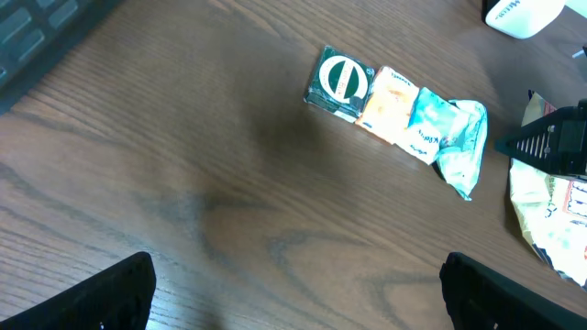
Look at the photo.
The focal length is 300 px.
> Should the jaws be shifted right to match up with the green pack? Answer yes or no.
yes
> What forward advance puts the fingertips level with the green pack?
0.244 m
